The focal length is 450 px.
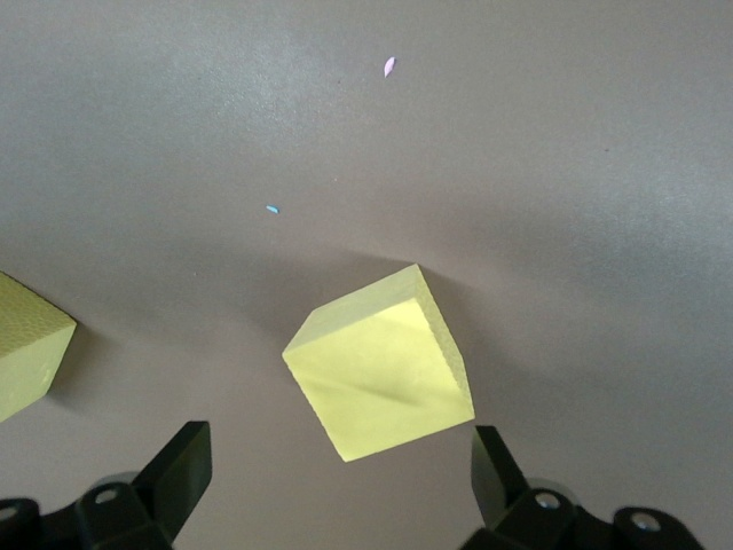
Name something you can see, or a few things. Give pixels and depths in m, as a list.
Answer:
- yellow block (380, 361): 0.187 m

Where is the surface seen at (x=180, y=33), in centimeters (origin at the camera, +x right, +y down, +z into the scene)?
(-9.4, -12.2, 21.9)

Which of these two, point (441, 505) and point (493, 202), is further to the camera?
point (441, 505)

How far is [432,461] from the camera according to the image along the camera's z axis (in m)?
0.264

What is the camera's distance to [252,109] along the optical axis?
0.224 m

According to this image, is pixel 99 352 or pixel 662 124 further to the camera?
pixel 99 352

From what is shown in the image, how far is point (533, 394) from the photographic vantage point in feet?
0.804

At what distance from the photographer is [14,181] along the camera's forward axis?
0.251m

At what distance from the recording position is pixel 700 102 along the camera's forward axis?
19.8 centimetres

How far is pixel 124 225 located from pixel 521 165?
217mm

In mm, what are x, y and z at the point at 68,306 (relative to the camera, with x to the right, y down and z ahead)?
(-184, 16, 269)

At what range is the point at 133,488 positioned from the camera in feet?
0.354

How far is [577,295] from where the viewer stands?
22.8cm

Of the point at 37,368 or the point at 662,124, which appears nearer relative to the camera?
the point at 662,124

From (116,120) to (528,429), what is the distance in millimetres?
282

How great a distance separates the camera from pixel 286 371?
10.27 inches

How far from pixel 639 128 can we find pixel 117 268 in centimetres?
28.5

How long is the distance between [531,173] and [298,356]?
0.141 meters
